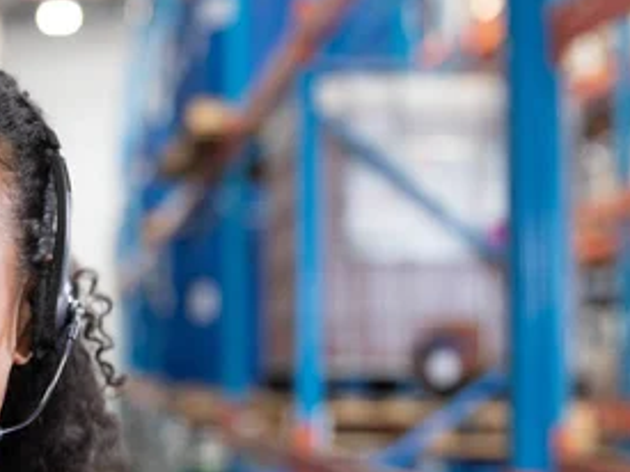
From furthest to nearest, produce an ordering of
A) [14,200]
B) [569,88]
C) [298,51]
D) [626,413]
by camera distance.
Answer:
[569,88], [626,413], [298,51], [14,200]

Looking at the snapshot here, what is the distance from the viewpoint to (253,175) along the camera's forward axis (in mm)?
8531

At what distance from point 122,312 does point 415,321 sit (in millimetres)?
15566

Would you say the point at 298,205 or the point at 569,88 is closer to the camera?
the point at 298,205

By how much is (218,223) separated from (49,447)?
7428 millimetres

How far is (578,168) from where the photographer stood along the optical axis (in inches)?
433

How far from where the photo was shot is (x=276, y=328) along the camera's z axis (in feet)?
21.6

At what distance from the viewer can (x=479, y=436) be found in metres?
5.98

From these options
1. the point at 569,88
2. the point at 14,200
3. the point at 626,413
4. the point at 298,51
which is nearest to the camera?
the point at 14,200

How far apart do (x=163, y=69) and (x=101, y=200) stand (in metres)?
11.6

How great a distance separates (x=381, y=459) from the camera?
5.47 metres

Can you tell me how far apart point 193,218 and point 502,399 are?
4.25 metres

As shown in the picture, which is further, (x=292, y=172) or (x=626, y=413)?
(x=626, y=413)

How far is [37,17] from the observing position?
23.2 meters

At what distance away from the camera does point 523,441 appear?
10.3ft

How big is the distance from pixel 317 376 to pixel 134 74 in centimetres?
1260

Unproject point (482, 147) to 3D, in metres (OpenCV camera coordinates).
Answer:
(0.61, -0.32, 5.91)

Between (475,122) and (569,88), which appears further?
(569,88)

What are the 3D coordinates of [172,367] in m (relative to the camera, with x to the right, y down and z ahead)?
(-0.93, 0.86, 10.45)

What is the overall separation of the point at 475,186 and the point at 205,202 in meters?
4.00

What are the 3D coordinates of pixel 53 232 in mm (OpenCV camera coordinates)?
(-218, -3, 1322)

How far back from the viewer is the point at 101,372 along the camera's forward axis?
1.48 meters

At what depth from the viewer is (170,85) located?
10010 millimetres
